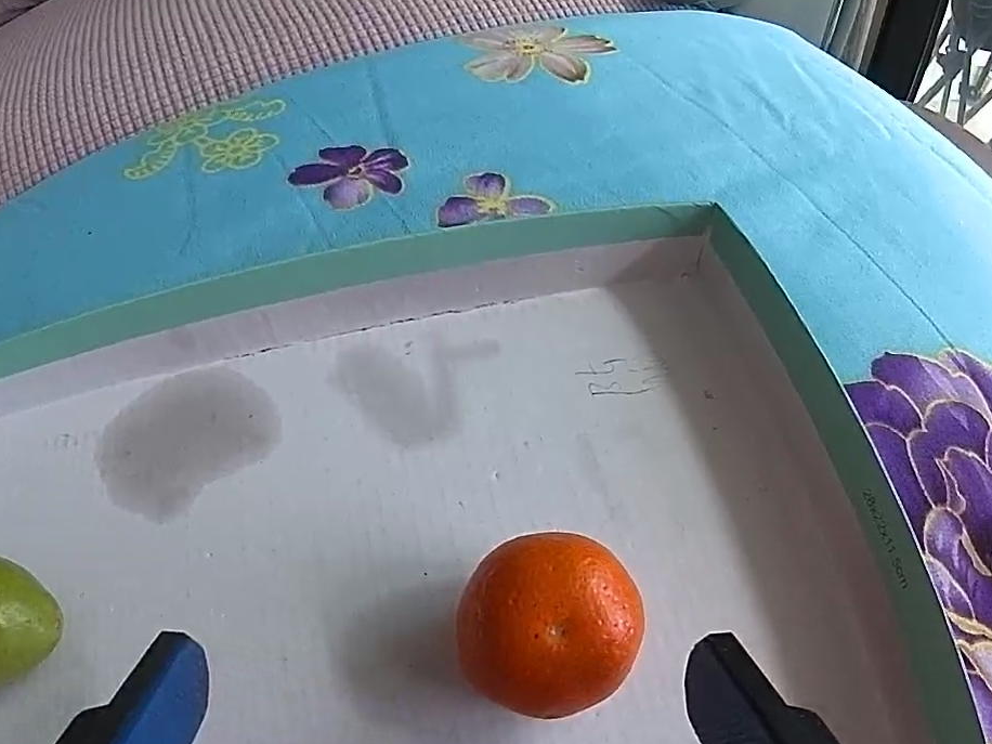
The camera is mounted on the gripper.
Query: What is the camera-frame offset (left/right, up/down, forward/back) of the tray located at x=336, y=281 relative to the round orange tangerine located at x=548, y=625? I need it in millimetres. A rough figure will do.
Result: Left by 52 millimetres, up by 86 millimetres and forward by 66 millimetres.
Query: Quick one: the round orange tangerine wider than 74 millimetres?
Result: Nope.
